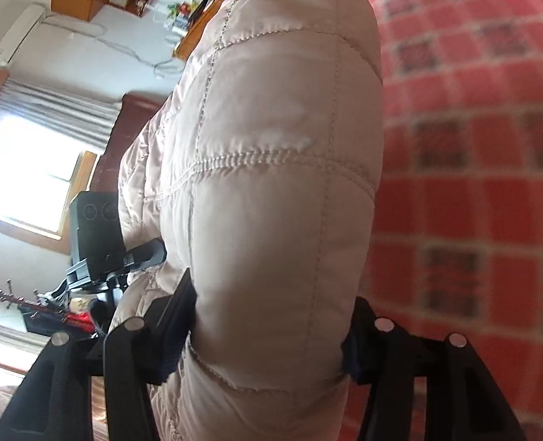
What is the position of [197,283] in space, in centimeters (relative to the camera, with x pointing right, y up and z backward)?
(-2.8, -2.5, -9.7)

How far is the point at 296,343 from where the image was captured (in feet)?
0.266

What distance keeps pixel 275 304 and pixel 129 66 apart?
10.415ft

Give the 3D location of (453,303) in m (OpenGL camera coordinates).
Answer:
(0.114, -0.053, -0.131)

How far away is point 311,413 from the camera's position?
8.6cm

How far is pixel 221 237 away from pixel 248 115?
0.145 ft

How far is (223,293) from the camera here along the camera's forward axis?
8.7cm

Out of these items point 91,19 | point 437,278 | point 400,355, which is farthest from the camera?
point 91,19

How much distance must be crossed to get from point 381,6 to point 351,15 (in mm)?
271

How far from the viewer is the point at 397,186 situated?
18.7 centimetres

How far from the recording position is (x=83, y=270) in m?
0.198

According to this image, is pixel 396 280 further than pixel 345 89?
Yes

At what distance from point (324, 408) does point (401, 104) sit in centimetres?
24.0

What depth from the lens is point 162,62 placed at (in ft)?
8.110

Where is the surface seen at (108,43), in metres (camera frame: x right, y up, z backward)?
(-1.807, 1.973, -2.045)

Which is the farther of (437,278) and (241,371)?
(437,278)

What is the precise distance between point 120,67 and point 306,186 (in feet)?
10.296

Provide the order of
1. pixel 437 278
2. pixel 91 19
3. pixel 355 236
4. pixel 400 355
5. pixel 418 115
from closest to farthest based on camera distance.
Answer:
1. pixel 400 355
2. pixel 355 236
3. pixel 437 278
4. pixel 418 115
5. pixel 91 19

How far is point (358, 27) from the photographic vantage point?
0.086 m

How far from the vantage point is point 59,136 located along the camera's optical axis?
1.892 metres

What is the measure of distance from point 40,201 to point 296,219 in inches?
114.34

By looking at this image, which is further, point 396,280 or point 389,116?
point 389,116

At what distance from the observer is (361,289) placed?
0.615 ft
